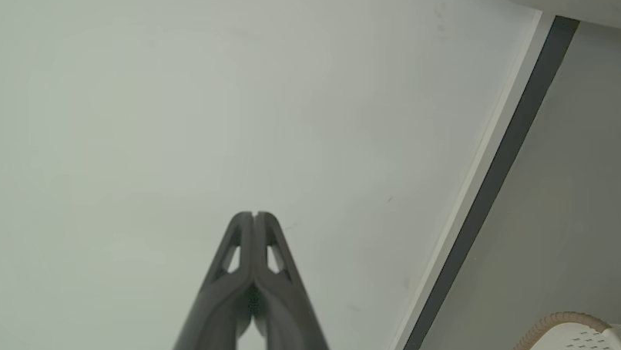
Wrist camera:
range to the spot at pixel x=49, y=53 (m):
0.476
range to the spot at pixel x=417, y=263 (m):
0.784
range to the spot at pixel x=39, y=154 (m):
0.534
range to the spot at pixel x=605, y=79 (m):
0.554
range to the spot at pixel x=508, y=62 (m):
0.613
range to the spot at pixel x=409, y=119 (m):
0.628
